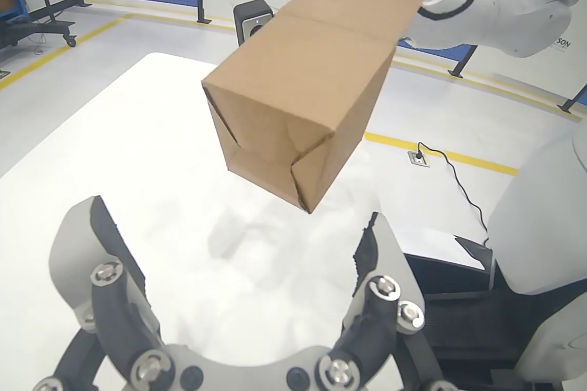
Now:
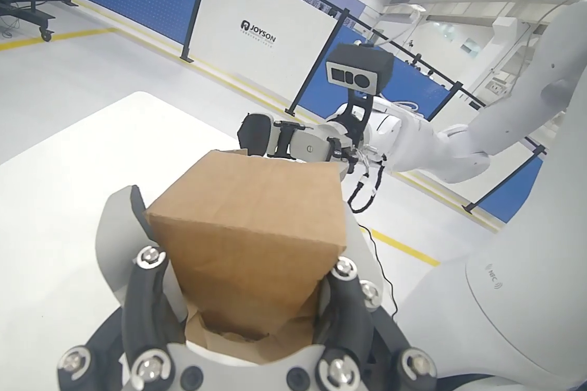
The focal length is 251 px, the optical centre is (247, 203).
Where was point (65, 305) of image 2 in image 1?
hidden
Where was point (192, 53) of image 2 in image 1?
[207, 13]
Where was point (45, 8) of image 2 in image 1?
[63, 16]
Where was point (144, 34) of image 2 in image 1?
[158, 10]
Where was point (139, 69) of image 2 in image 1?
[161, 46]
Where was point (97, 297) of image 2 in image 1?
[136, 246]
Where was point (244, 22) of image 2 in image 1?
out of view
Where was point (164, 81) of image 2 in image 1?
[187, 50]
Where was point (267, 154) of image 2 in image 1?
hidden
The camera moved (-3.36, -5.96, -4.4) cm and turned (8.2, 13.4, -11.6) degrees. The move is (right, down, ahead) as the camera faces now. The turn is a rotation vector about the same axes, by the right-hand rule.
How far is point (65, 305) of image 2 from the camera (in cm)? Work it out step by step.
Same point in image 1: hidden, so can't triangulate
Estimated depth ≈ 29.1 cm
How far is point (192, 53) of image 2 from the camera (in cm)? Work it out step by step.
Same point in image 1: (207, 13)
Lens distortion: too large to triangulate
Estimated depth ≈ 294.8 cm
